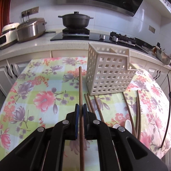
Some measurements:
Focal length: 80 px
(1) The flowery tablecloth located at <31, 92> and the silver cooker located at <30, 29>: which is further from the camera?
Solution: the silver cooker
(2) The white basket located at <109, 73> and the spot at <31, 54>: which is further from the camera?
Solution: the spot at <31, 54>
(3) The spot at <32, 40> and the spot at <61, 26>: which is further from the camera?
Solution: the spot at <61, 26>
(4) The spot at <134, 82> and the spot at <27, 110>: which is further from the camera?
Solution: the spot at <134, 82>
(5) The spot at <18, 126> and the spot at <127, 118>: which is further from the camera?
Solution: the spot at <127, 118>
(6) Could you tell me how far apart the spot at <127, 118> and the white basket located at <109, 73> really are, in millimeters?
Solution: 148 mm
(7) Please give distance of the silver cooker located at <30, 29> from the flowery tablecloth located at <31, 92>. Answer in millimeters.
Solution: 570 mm
